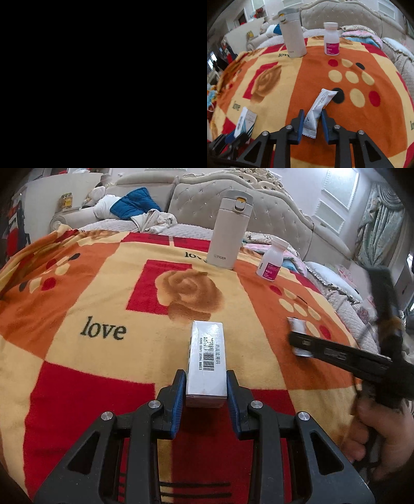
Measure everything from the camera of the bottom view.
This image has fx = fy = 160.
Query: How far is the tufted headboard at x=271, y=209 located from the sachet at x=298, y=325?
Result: Somewhere around 1489 millimeters.
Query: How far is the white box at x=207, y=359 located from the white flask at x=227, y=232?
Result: Somewhere around 259 millimeters.
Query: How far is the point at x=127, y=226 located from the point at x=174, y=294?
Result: Somewhere around 1157 millimeters.
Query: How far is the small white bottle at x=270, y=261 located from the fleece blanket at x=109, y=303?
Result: Somewhere around 326 millimeters.
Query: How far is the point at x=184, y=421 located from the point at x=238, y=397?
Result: Somewhere around 49 millimeters.
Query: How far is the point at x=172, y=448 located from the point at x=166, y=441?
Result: Somewhere around 6 millimeters.
